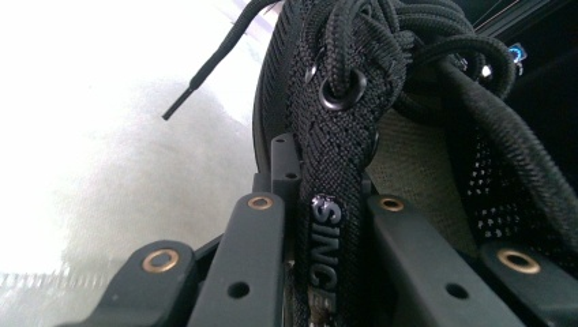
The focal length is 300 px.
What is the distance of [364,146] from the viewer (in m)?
0.086

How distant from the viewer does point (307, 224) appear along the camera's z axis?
0.083 metres

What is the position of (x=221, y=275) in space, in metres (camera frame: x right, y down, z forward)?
(-0.013, 0.022, 0.058)

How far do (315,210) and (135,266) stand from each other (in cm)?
4.6

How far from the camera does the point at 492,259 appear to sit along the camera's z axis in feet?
0.201

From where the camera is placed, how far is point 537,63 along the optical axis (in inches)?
44.42

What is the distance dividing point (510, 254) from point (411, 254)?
0.022m

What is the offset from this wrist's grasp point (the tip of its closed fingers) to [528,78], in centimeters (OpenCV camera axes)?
(91.1, -33.7, 101.6)

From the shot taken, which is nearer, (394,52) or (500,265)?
(500,265)

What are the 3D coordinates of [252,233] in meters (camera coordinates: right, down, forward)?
(-0.009, 0.017, 0.071)

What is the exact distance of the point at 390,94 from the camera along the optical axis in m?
0.086

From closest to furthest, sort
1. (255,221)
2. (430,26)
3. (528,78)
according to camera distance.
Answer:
(255,221) < (430,26) < (528,78)

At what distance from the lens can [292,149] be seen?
0.107 meters

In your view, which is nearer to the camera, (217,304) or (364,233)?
(217,304)

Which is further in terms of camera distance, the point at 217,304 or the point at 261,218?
the point at 261,218

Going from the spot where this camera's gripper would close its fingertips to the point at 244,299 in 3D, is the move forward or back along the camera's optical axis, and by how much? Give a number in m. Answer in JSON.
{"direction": "back", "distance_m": 0.060}

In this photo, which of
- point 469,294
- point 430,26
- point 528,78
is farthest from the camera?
point 528,78

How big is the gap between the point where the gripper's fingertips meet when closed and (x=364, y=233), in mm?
35

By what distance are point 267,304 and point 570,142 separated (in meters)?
1.412

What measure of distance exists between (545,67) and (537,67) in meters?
0.032

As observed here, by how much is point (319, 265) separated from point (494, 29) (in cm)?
147.9

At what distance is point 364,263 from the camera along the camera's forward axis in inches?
3.17

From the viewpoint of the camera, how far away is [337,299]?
77 millimetres

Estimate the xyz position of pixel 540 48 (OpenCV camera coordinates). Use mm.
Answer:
(962, -443, 1125)

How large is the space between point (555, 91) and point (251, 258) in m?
1.446

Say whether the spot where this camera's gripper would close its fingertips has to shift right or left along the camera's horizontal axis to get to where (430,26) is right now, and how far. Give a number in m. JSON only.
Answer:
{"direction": "right", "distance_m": 0.038}

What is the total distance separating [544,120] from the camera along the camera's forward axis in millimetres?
1092
